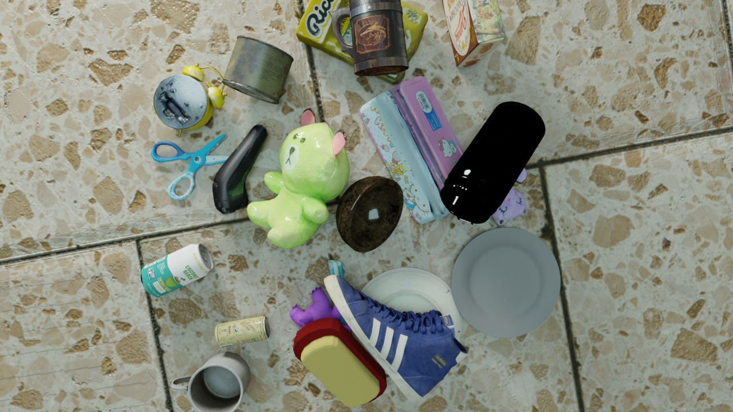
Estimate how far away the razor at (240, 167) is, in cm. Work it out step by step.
Edge pixels: (255, 125), (230, 213)
True size parallel to the image plane ~ 14.5 cm
Size in pixels = sqrt((255 - 230)**2 + (213 - 125)**2) = 91 px
Focal length ~ 530 px
Depth = focal length * true size / size in pixels = 530 * 14.5 / 91 = 84.5 cm
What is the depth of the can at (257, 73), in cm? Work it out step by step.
Edge pixels: (230, 58), (286, 78)
True size parallel to the image plane ~ 9.2 cm
Size in pixels = sqrt((286 - 230)**2 + (78 - 58)**2) = 59 px
Depth = focal length * true size / size in pixels = 530 * 9.2 / 59 = 82.6 cm
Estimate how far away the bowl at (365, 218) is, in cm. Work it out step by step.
Edge pixels: (369, 176), (369, 251)
True size parallel to the image plane ~ 11.5 cm
Size in pixels = 251 - 176 = 75 px
Depth = focal length * true size / size in pixels = 530 * 11.5 / 75 = 81.3 cm
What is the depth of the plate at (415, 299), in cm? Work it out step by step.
Edge pixels: (366, 283), (465, 330)
True size parallel to the image plane ~ 17.6 cm
Size in pixels = sqrt((465 - 366)**2 + (330 - 283)**2) = 110 px
Depth = focal length * true size / size in pixels = 530 * 17.6 / 110 = 84.8 cm
